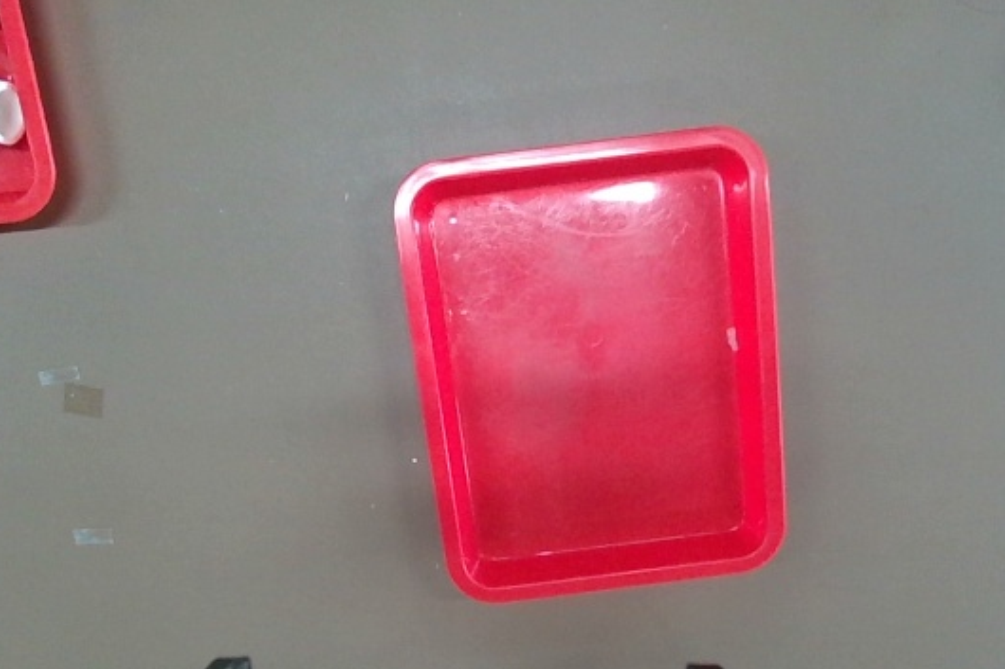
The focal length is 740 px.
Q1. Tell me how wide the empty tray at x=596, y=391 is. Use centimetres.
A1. 26.1 centimetres

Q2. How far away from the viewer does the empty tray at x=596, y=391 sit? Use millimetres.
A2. 566 millimetres

